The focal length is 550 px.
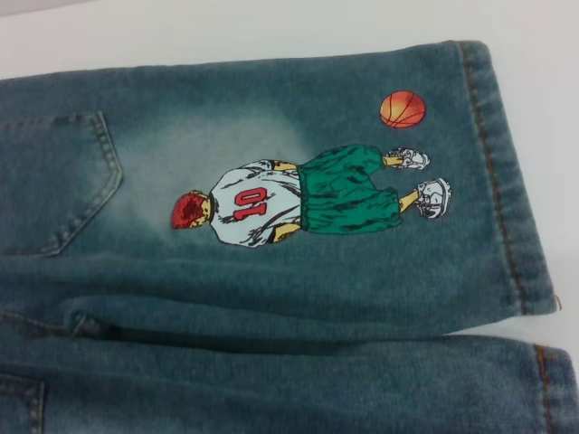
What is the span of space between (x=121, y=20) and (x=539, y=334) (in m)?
0.389

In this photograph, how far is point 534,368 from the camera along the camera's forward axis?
26.3cm

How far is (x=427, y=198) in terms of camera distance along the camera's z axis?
31.5 cm

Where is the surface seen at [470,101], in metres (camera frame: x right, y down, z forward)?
(0.109, -0.073, 0.342)

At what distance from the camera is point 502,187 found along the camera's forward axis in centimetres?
30.9

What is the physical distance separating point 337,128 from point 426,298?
128 millimetres

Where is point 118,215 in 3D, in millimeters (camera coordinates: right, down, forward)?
(-113, -2, 352)

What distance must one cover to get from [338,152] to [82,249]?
171mm

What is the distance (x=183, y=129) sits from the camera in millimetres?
379

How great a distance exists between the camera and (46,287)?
32.5 centimetres

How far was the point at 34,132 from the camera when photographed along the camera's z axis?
40.3 cm

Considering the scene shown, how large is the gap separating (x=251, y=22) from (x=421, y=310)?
26.1cm

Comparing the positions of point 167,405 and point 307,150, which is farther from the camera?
point 307,150

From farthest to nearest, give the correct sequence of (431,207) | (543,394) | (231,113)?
(231,113), (431,207), (543,394)

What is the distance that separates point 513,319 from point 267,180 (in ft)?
0.531

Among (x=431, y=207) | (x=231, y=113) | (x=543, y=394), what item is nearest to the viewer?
(x=543, y=394)

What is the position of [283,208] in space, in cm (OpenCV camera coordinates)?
(-0.7, -0.6, 33.1)

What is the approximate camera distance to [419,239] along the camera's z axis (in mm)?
303

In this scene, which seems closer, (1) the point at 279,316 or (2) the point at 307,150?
(1) the point at 279,316

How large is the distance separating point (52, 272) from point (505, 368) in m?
0.258

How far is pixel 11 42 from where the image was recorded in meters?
0.471

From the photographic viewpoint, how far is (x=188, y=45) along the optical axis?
1.387ft

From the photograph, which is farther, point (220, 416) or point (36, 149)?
point (36, 149)
